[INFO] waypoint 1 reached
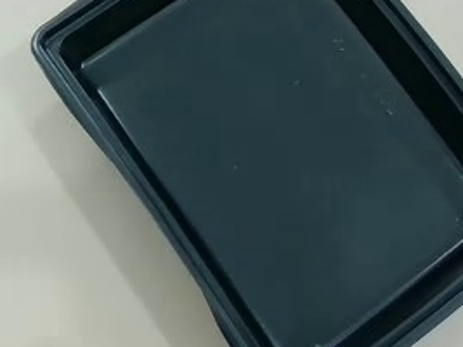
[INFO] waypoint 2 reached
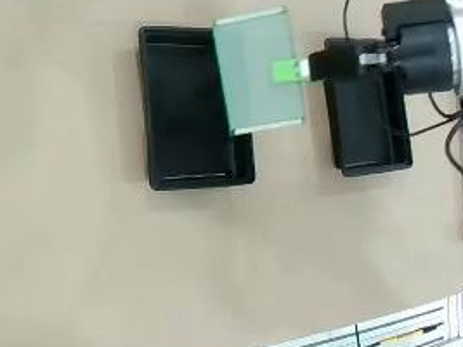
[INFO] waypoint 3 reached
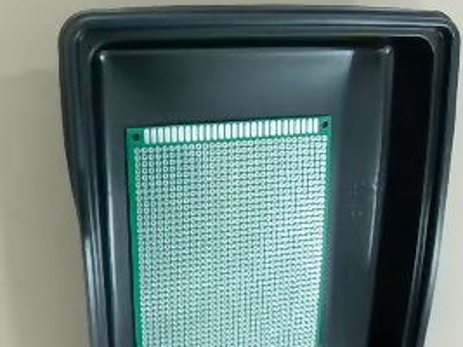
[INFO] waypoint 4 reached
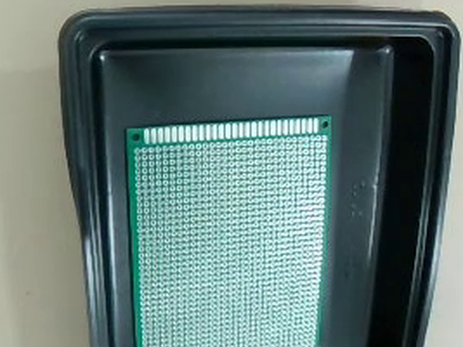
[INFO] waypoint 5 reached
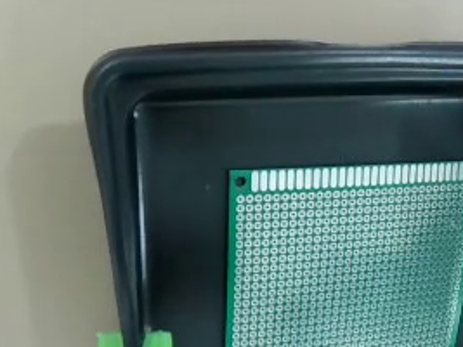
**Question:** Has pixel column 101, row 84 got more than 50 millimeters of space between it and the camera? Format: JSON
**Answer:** {"answer": true}

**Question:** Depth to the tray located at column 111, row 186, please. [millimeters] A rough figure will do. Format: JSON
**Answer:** {"answer_mm": 120}

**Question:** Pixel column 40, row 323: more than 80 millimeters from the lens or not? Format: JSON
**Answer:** {"answer": true}

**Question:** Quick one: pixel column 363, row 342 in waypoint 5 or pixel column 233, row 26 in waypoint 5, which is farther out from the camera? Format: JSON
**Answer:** {"answer": "pixel column 363, row 342 in waypoint 5"}

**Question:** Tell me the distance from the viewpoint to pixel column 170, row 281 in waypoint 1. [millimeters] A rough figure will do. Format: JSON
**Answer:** {"answer_mm": 259}

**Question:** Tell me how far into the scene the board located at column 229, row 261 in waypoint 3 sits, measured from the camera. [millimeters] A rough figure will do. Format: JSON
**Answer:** {"answer_mm": 243}

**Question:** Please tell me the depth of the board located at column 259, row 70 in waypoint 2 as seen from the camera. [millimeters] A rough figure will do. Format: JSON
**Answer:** {"answer_mm": 625}

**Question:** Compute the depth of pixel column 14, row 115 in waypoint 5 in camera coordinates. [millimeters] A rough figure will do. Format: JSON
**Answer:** {"answer_mm": 146}

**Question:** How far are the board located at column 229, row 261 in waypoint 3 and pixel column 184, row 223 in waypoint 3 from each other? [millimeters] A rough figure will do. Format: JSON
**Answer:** {"answer_mm": 25}

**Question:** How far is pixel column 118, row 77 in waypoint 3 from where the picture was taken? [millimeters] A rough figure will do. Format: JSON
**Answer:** {"answer_mm": 211}

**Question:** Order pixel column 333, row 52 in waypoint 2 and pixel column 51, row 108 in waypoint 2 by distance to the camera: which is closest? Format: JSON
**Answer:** {"answer": "pixel column 333, row 52 in waypoint 2"}

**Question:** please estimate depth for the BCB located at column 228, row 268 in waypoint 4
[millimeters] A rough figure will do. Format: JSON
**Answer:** {"answer_mm": 244}

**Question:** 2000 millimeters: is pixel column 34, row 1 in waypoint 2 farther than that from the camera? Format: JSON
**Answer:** {"answer": false}

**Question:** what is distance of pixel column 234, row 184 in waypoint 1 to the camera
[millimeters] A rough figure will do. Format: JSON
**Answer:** {"answer_mm": 267}

